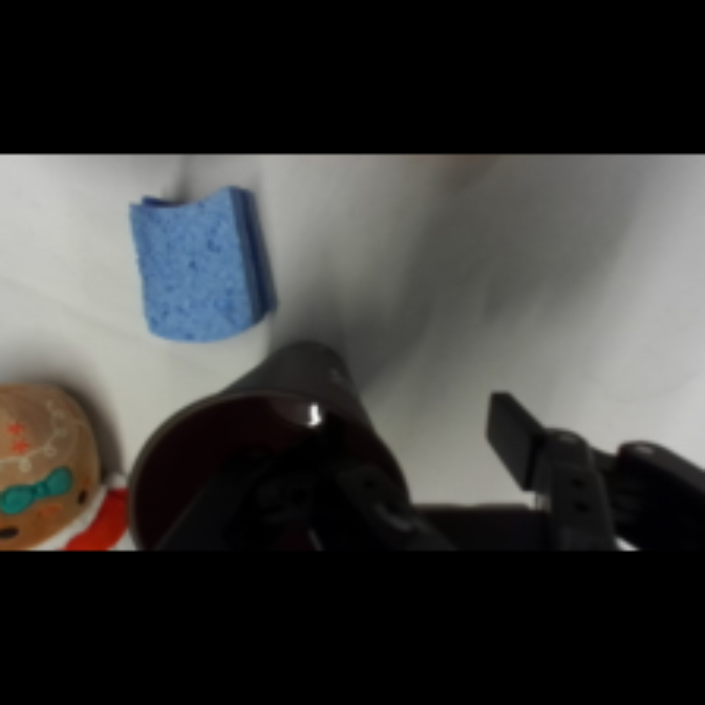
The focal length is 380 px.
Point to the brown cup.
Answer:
[203,451]

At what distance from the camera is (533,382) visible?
24.2 centimetres

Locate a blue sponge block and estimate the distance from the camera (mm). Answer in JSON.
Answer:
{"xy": [199, 262], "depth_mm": 191}

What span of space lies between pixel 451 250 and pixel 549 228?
0.055 m

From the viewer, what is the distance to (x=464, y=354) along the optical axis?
0.239 m

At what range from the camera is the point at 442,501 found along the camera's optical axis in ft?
0.903

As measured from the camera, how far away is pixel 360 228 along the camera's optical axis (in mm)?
219

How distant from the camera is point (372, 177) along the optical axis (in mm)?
211

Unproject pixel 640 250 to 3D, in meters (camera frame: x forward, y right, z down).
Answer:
(0.214, 0.162, -0.061)

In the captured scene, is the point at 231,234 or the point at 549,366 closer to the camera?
the point at 231,234

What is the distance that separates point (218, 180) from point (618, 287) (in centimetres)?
23.8

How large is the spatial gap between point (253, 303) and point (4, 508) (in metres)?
0.175

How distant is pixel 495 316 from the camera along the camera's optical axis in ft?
0.757

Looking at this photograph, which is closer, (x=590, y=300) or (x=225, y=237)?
(x=225, y=237)

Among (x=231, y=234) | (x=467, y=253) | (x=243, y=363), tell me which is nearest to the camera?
(x=231, y=234)

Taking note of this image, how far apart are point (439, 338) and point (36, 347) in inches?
10.48

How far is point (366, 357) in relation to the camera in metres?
0.243

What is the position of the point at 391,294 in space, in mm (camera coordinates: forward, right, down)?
(230, 23, -38)

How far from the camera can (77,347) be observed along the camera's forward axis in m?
0.253
